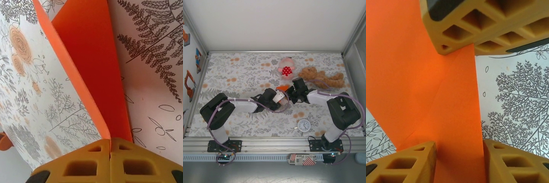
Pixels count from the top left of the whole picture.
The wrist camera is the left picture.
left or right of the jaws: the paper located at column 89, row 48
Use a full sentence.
Compared with the jaws, the paper located at column 89, row 48 is off to the left.

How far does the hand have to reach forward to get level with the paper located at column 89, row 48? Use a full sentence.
The remaining forward travel before the fingers are even with the paper located at column 89, row 48 is 3.8 centimetres.

